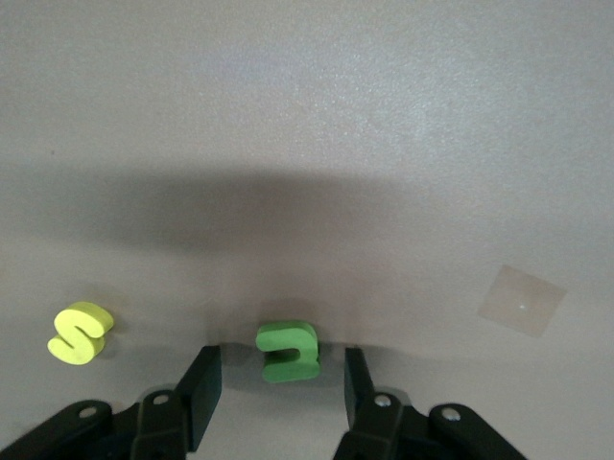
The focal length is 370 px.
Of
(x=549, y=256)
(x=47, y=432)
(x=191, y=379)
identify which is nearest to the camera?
(x=47, y=432)

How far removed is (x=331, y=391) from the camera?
6.40 inches

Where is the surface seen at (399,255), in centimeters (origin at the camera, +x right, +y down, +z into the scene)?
(3.6, 1.0, 15.0)

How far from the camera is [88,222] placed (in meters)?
0.150

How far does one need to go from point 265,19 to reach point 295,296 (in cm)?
10.6

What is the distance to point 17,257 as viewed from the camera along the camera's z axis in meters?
0.153

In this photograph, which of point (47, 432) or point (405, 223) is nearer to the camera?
point (47, 432)

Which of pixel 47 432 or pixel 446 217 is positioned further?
pixel 446 217

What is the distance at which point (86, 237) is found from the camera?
15.1 cm

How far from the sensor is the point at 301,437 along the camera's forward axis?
0.167m

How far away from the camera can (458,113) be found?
139 millimetres

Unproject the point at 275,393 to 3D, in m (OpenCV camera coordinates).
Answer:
(-0.015, 0.072, 0.163)

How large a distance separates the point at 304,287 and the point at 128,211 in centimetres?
7.7

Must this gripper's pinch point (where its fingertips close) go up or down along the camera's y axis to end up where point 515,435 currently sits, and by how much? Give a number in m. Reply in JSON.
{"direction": "down", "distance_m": 0.032}

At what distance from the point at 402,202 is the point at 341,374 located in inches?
3.09

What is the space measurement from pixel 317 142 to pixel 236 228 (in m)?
0.047

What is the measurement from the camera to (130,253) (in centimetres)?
15.2

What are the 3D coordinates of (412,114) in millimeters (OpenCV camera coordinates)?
(39, -44, 139)

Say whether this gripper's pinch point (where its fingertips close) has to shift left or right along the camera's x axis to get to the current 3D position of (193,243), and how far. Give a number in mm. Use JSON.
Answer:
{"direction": "left", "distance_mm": 36}

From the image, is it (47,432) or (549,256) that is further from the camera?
(549,256)

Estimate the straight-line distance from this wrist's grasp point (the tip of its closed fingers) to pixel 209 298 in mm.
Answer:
45

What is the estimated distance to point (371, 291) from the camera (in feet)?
0.502

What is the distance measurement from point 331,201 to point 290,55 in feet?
0.185

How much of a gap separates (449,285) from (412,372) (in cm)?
4.2

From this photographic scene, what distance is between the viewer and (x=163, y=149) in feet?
0.470

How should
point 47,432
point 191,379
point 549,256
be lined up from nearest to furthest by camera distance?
1. point 47,432
2. point 191,379
3. point 549,256

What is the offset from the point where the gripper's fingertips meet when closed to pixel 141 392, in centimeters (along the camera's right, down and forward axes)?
(-6.4, 1.2, 0.1)
